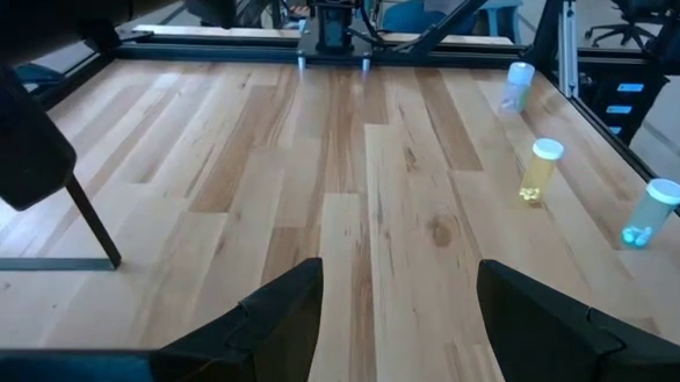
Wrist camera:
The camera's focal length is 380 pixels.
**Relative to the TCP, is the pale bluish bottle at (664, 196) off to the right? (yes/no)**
Yes.

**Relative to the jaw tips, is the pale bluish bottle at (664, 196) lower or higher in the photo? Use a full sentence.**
The pale bluish bottle at (664, 196) is higher in the photo.

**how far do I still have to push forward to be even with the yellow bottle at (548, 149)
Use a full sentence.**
The approach-axis offset between the TCP and the yellow bottle at (548, 149) is 25.4 cm.

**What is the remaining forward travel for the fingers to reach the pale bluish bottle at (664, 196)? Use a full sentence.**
The approach depth from the fingertips to the pale bluish bottle at (664, 196) is about 19.7 cm.

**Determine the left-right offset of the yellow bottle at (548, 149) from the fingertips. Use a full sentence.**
The horizontal offset in the image from the tool tip to the yellow bottle at (548, 149) is 15.2 cm to the right.

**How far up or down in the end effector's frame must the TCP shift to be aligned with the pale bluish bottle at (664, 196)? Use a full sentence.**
In the gripper frame, the vertical correction needed to align with the pale bluish bottle at (664, 196) is 3.7 cm down.

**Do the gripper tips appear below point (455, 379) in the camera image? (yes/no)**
No.

